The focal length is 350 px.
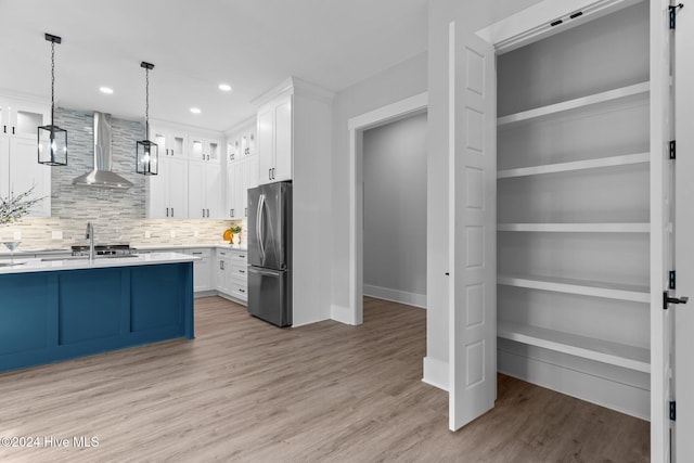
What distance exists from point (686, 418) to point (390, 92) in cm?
350

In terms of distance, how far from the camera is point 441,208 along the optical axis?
273cm

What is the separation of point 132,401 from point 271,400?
3.21ft

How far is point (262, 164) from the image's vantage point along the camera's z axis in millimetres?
4797

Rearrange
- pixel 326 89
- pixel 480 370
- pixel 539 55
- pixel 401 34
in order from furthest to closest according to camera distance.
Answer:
pixel 326 89 → pixel 401 34 → pixel 539 55 → pixel 480 370

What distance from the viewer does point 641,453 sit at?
6.15 feet

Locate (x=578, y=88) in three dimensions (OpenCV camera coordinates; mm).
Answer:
(1653, -1022, 2475)

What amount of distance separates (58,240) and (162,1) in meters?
4.27

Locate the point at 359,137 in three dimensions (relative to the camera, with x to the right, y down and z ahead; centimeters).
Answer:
(16, -119, 439)

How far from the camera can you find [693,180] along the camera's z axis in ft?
6.14

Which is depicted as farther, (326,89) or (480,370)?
(326,89)

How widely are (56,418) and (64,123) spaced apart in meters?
4.75

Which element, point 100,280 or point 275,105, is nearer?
point 100,280

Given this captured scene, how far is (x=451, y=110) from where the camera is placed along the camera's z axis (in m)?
2.04

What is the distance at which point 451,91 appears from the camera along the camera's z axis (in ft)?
6.67

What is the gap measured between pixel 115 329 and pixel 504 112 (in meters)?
4.20

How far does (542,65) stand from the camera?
265cm

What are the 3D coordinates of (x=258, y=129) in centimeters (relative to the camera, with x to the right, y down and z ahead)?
(-125, -144, 491)

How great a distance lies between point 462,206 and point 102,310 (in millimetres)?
3521

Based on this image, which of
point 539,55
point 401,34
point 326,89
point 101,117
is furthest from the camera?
point 101,117

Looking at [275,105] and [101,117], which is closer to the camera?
[275,105]

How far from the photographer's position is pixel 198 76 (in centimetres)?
416

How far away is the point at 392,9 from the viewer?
9.41ft
